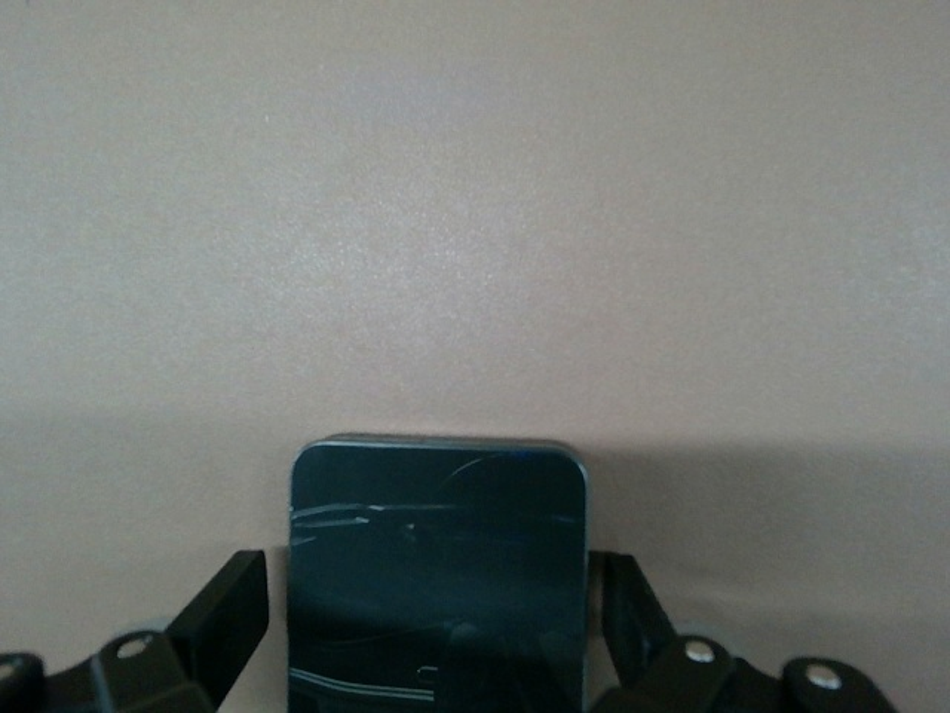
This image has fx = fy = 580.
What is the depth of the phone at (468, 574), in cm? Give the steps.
Actual size ≈ 7.0 cm
Endpoints: (288, 574), (585, 574)
Size in pixels = 585 - 288 = 297 px
Depth = focal length * actual size / size in pixels = 580 * 7.0 / 297 = 13.7 cm
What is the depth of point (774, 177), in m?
0.14
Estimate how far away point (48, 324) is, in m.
0.16
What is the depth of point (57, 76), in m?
0.16
